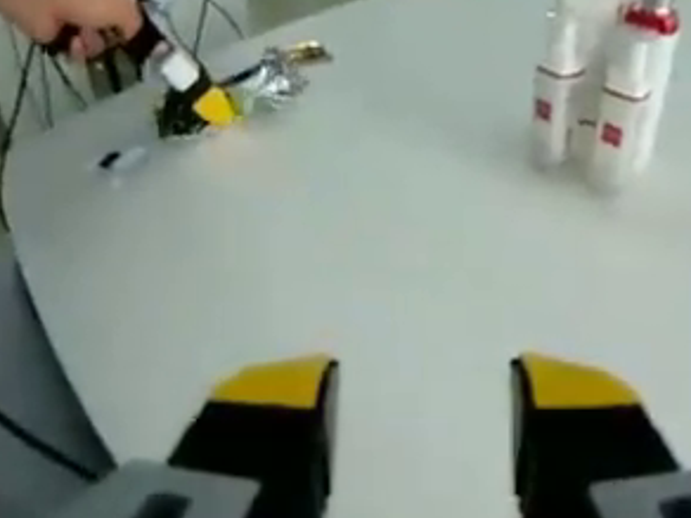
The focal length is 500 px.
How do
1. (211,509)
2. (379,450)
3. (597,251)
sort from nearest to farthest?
1. (211,509)
2. (379,450)
3. (597,251)

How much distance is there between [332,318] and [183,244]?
12.0 cm

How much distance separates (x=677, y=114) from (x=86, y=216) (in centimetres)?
53.1

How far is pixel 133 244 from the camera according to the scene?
1.071 ft

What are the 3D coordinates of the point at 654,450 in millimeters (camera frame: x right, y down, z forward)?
(52, 38, 73)

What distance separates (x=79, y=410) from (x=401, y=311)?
18.9cm

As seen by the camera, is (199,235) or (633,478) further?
(199,235)

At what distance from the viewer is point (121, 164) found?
40.0 cm

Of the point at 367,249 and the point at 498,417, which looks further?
the point at 367,249

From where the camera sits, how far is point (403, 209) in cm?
33.1

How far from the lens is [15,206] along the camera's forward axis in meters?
0.369

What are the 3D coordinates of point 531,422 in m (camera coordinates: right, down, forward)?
(0.035, 0.034, 0.091)

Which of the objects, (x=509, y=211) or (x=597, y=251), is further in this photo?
(x=509, y=211)

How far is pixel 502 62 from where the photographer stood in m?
0.484

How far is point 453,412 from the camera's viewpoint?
225 mm

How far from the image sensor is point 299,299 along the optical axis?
28.4 cm

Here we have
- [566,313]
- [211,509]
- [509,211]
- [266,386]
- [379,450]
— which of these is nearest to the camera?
[211,509]

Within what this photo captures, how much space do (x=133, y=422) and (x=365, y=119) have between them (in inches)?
12.19

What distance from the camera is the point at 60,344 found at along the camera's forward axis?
26.8 centimetres

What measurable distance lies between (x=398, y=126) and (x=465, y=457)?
0.284 m

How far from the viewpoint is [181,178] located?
379mm

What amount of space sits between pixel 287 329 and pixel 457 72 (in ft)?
1.118

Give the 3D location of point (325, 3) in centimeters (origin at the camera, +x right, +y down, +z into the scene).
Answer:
(-17.1, -168.4, 300.1)
